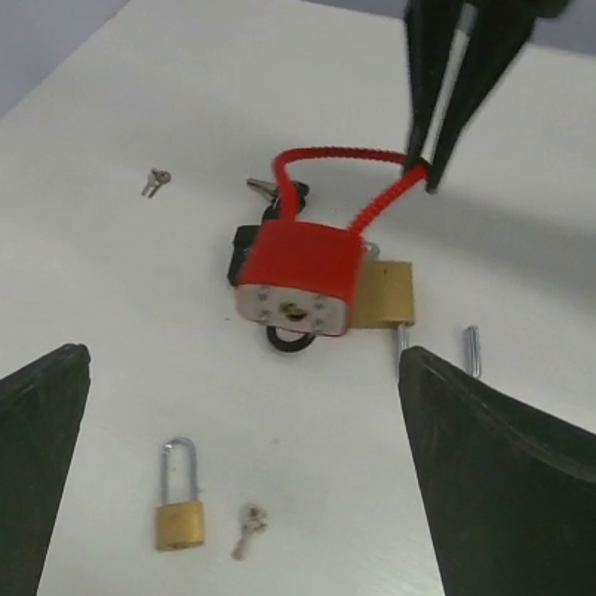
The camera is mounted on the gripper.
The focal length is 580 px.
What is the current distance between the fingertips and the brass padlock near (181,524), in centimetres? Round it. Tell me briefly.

The distance separating the brass padlock near (181,524) from the fingertips is 26 centimetres.

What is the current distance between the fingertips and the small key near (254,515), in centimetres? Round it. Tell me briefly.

The distance separating the small key near (254,515) from the fingertips is 26 centimetres.

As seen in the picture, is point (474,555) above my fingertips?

No.

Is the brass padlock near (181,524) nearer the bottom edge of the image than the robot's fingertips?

Yes.

